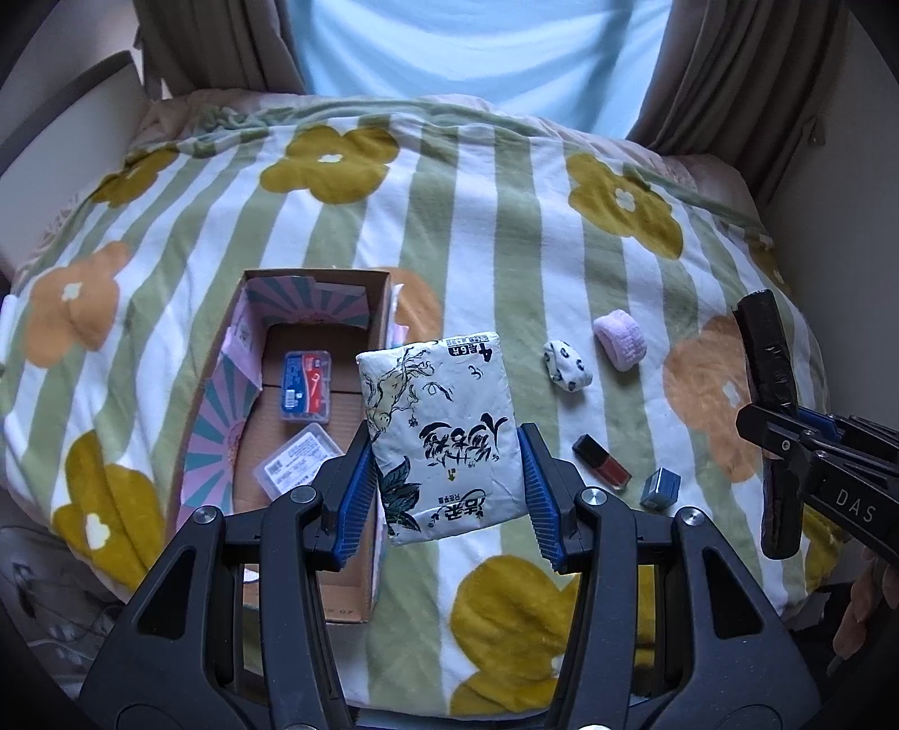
Input: Looking through the camera, how would the white tissue pack located at [438, 401] have to move, left/right, up/down and forward/back, to end up at the red nail polish bottle located at [604, 465]? [inches] Count right and up and forward as positive.
Output: 7.2, -4.3, 9.5
Input: To reach the small blue box located at [660, 490] in this image, which way should the cardboard box located at [251, 338] go vertically?
Output: down
Input: The white tissue pack narrower than 4.4 in? Yes or no?
Output: yes
Input: Where is the small blue box located at [660, 490] relative to the cardboard box located at [251, 338] in the image, left or right?
Output: right
Input: In comparison to the small blue box located at [660, 490], how is the white tissue pack placed relative to the camera: closer or farther?
Output: closer
Input: Camera-relative depth: does the white tissue pack move closer or farther to get to the cardboard box located at [251, 338]?
Output: farther
